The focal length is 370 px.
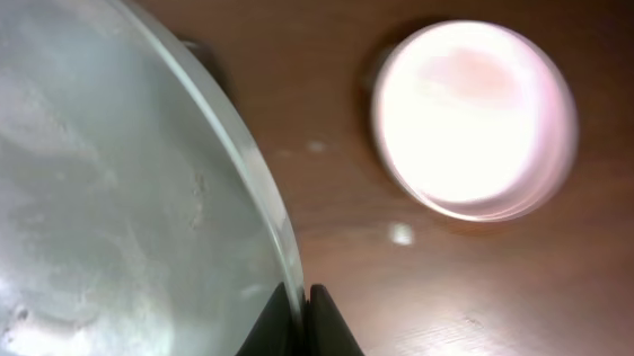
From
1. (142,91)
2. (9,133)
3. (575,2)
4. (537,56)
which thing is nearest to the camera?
(142,91)

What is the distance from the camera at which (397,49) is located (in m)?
0.37

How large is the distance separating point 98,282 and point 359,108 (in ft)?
0.90

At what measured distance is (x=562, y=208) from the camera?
1.233 ft

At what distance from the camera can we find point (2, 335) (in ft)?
0.50

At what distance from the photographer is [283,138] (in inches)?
13.37

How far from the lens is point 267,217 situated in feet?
0.31

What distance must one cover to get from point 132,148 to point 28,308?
10.0 cm

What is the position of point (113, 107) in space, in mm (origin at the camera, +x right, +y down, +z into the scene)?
(-62, -22, 108)

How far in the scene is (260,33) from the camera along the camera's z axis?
34.7 centimetres

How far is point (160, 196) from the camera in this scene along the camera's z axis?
0.11 metres

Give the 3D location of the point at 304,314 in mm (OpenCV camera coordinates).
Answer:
(-3, 30, 80)

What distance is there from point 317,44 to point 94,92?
27.6 cm

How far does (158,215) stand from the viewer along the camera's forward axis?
0.379 feet

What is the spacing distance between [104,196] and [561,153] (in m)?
0.39

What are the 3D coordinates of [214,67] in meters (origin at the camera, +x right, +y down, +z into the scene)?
(-0.096, -0.104, 0.336)

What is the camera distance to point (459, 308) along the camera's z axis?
0.35 metres

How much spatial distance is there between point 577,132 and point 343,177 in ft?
0.83

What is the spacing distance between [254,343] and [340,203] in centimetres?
28.0

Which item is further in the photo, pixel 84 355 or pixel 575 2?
pixel 575 2

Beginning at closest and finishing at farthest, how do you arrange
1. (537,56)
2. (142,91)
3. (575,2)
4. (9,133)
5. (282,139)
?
1. (142,91)
2. (9,133)
3. (282,139)
4. (537,56)
5. (575,2)

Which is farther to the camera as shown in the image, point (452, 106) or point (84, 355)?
point (452, 106)

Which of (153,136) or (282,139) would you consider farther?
(282,139)
